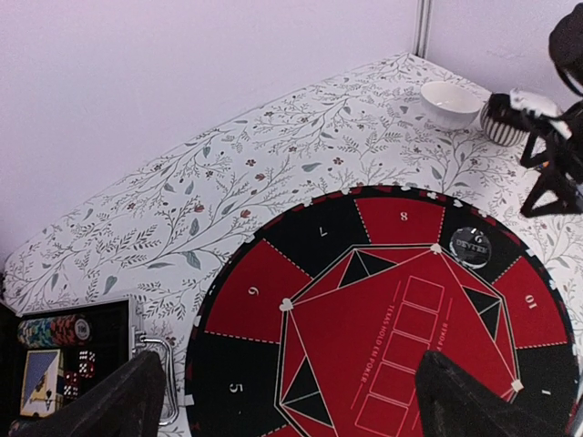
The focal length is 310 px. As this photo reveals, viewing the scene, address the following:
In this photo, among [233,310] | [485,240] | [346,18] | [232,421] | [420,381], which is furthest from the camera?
[346,18]

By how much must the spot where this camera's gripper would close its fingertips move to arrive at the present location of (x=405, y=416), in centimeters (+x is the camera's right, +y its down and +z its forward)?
(11.6, 15.0, 15.6)

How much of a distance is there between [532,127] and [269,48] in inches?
18.40

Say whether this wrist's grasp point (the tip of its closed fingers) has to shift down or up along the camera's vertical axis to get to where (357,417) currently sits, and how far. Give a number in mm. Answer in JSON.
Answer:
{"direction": "down", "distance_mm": 149}

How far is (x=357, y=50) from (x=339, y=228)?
1.647 ft

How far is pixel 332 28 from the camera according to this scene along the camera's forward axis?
588 millimetres

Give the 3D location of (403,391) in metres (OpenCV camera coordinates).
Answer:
(0.116, 0.181, 0.267)

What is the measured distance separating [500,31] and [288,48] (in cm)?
53.4

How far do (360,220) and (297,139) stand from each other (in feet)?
0.66

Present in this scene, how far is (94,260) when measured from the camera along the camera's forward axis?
0.40 metres

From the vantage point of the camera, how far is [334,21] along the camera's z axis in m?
0.58

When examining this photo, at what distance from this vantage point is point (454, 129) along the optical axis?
496 millimetres

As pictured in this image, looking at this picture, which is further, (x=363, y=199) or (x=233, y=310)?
(x=363, y=199)

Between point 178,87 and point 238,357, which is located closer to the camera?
point 238,357

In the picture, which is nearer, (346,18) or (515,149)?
(515,149)

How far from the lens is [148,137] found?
0.50m

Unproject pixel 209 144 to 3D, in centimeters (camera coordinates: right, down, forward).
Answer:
(-14.4, -12.9, 54.7)

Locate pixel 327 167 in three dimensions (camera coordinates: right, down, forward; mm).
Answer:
(61, -75, 482)

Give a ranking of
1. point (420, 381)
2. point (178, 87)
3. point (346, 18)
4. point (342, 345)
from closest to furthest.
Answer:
point (420, 381), point (342, 345), point (178, 87), point (346, 18)

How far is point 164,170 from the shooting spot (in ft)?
1.69

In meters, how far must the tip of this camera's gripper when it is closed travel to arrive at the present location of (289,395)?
0.23

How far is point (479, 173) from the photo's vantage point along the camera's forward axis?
1.476 ft

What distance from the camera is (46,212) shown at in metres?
0.44

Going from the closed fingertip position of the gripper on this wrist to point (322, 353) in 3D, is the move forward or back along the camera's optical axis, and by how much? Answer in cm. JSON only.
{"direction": "forward", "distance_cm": 21.0}

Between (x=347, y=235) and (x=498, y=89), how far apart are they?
650mm

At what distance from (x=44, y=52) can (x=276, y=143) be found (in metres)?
0.41

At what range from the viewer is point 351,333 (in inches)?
12.40
